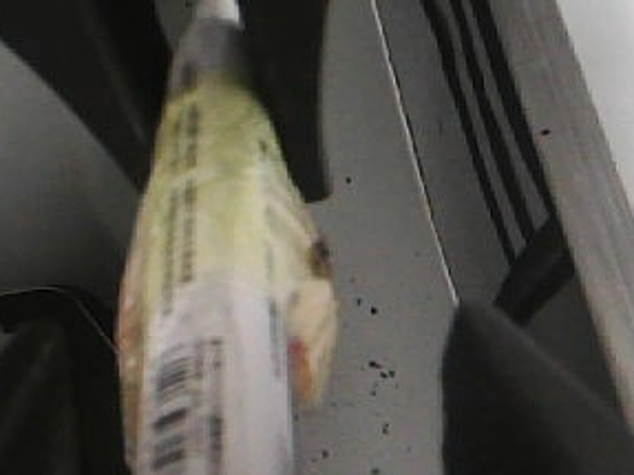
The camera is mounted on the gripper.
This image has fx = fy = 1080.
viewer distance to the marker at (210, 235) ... 0.119 meters
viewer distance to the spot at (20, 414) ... 0.092 meters
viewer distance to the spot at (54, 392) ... 0.098 meters
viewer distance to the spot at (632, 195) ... 0.297 meters
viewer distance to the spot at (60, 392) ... 0.100 meters
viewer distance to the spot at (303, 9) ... 0.131 meters
